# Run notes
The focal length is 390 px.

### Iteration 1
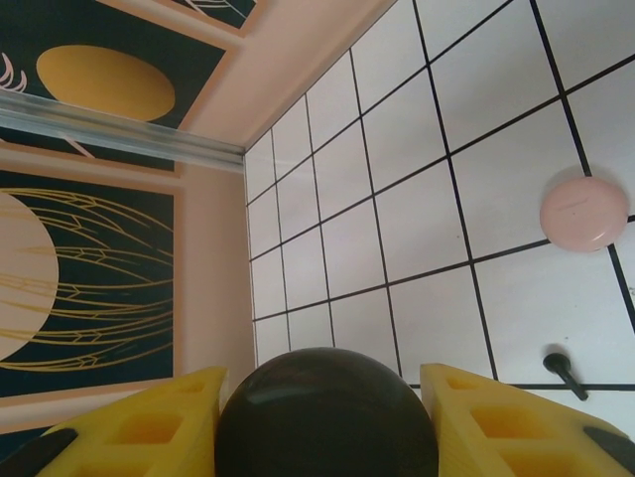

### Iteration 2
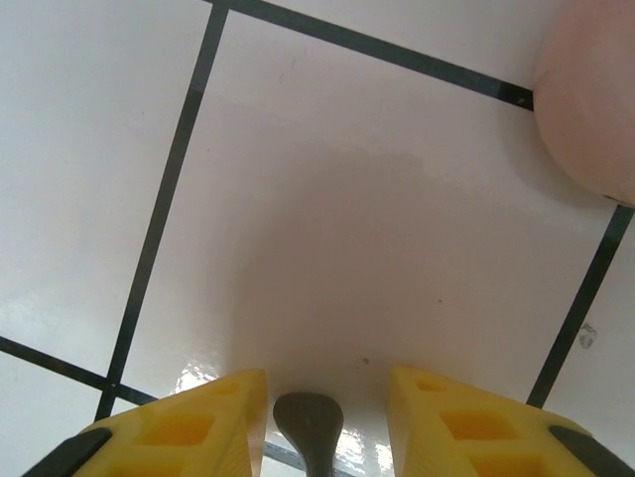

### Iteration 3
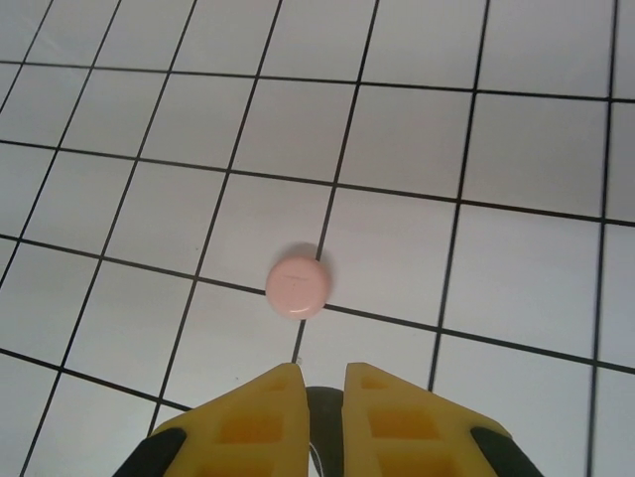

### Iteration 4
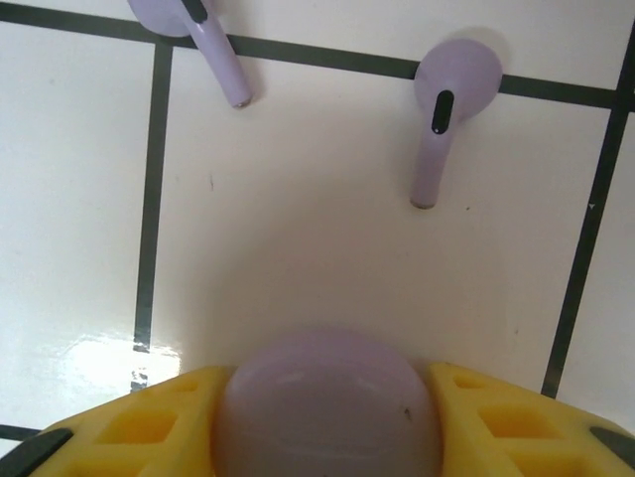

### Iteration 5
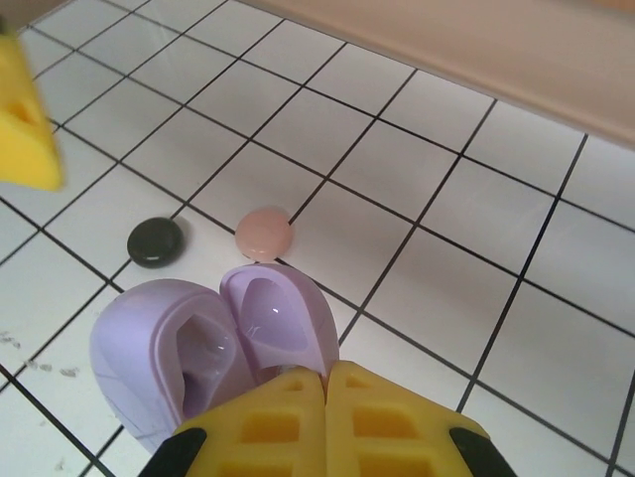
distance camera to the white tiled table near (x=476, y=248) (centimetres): 34.9
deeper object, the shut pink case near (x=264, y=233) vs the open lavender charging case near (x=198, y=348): shut pink case
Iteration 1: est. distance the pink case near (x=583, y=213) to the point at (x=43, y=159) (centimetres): 68.5
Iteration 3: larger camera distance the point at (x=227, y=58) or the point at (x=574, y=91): point at (x=227, y=58)
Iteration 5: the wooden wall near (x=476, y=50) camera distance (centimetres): 44.6
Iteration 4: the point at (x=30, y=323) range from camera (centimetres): 9.4
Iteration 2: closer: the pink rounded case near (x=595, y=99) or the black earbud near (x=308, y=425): pink rounded case
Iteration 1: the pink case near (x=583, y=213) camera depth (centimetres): 24.9
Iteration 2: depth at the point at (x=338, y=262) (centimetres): 9.2
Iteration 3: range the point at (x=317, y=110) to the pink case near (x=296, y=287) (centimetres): 16.5
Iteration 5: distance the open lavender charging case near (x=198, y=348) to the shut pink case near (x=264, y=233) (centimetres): 26.5
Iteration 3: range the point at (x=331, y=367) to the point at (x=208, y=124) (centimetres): 24.9
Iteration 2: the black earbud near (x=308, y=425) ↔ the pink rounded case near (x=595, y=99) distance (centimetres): 8.6
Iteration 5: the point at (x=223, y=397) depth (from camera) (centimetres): 8.1
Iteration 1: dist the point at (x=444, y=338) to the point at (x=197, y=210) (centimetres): 51.2
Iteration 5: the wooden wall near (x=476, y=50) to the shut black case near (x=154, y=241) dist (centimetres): 40.7
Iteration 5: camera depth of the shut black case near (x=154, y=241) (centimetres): 34.3
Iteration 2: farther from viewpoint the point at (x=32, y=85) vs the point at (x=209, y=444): point at (x=32, y=85)
